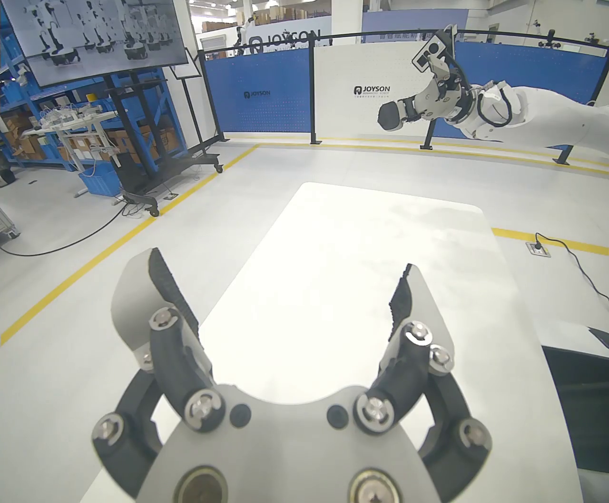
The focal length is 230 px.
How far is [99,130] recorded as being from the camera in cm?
195.5

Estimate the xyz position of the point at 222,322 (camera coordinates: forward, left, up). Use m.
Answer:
(0.424, 0.128, -0.124)

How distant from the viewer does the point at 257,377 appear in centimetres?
34.5

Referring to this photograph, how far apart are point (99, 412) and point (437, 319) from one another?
1.28 metres

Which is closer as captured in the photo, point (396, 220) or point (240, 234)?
point (396, 220)

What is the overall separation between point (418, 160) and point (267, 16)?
3.72 meters

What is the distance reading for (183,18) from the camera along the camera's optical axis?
8.219 ft

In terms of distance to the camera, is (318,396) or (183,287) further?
(183,287)

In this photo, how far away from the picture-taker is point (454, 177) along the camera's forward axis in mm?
2133

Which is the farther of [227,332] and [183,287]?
[183,287]

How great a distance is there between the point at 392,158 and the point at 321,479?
3.01 meters

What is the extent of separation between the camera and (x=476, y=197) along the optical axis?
185.7cm

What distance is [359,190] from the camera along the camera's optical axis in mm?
804

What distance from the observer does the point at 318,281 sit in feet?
1.64

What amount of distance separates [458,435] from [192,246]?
1.74m

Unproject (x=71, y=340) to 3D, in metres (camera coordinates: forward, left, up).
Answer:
(1.106, 1.139, -0.441)

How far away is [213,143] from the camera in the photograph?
352.1 centimetres

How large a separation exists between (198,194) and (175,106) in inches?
56.35

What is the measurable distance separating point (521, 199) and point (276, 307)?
246.0cm

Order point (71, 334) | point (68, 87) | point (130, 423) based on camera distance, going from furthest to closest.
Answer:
point (68, 87) → point (71, 334) → point (130, 423)

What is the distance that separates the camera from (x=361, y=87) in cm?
253.4

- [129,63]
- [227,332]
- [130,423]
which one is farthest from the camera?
[129,63]

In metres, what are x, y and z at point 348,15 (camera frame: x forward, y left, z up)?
(3.182, -0.875, 3.624)
